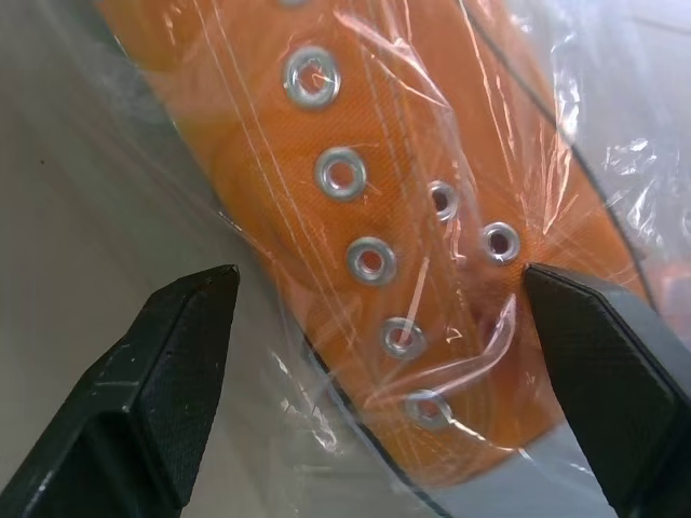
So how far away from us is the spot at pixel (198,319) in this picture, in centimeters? 7.8 cm
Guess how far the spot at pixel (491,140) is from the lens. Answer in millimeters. 95 mm
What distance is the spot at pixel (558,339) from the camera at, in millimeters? 87 mm
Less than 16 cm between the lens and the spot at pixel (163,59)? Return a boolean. True
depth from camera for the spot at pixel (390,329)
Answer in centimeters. 9.7 cm
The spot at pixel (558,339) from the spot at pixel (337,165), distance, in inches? 2.3 in
